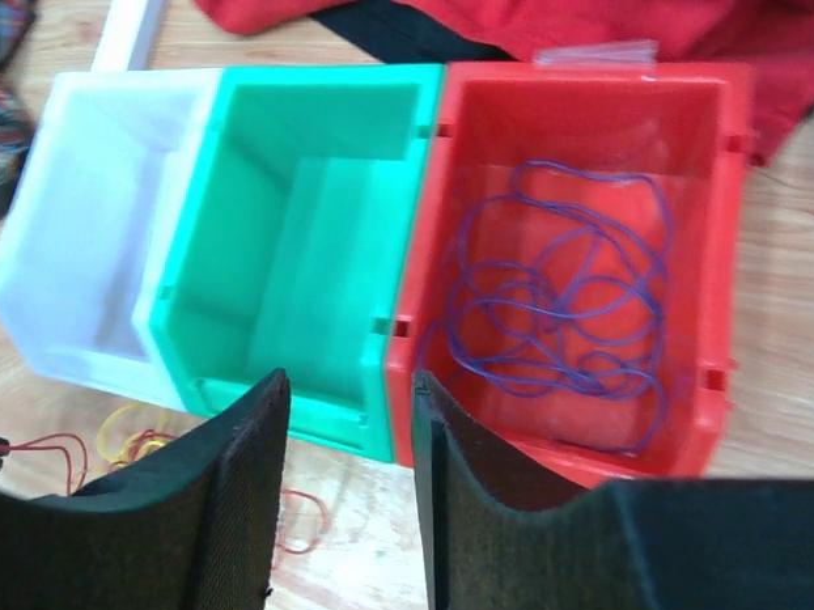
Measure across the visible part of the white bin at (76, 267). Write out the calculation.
Real size: about 18.3 cm
Edge pixels: (79, 384), (113, 73)
Size in the image = sqrt((113 - 79)^2 + (384 - 73)^2) = 313 px
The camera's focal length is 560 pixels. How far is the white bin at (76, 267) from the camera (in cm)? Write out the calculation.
Distance from the camera = focal length * real size / size in the image = 560 * 18.3 / 313 = 32.7 cm
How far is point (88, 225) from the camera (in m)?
0.361
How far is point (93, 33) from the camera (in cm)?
45.9
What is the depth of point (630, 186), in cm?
28.6
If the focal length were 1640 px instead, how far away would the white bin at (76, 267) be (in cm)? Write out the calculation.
Distance from the camera = focal length * real size / size in the image = 1640 * 18.3 / 313 = 95.9 cm
